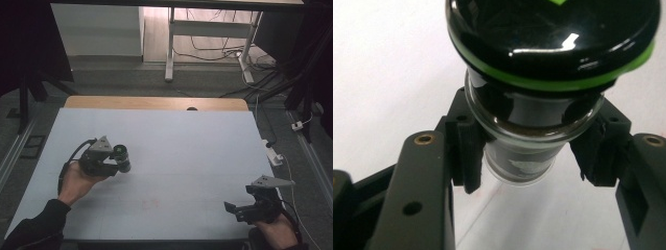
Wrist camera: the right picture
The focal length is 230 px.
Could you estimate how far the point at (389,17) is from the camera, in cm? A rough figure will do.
about 26 centimeters
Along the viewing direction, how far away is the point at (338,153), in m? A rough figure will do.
about 0.19 meters
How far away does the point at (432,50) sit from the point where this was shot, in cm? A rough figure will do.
about 24 centimeters
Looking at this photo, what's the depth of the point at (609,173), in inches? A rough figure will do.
about 3 inches
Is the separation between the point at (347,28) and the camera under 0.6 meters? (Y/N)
Y
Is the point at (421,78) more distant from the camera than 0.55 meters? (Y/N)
N
